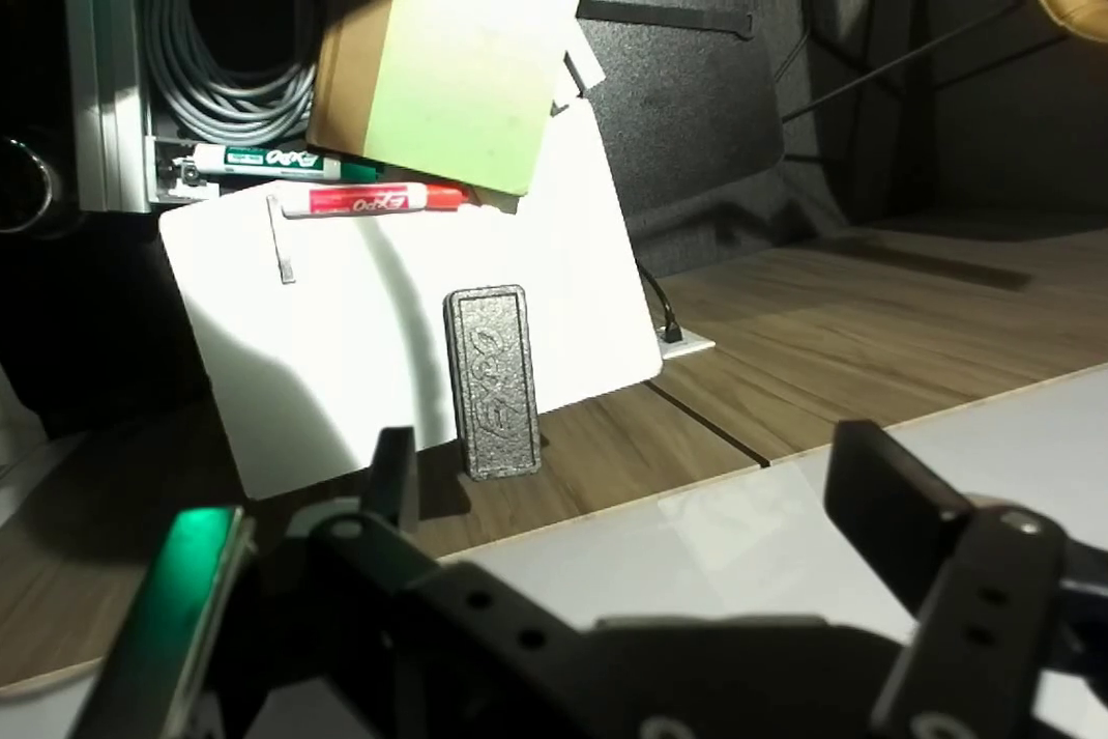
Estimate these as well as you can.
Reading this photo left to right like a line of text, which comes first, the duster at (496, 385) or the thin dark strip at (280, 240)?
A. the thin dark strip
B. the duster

A

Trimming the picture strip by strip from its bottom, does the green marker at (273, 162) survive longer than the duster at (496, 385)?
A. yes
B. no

A

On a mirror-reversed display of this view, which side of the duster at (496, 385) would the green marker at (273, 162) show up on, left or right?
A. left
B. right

B

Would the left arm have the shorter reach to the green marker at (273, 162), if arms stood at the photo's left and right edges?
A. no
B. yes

B

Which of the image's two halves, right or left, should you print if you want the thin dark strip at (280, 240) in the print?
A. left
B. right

A

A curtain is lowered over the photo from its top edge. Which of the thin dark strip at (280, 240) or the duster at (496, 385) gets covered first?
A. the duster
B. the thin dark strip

B

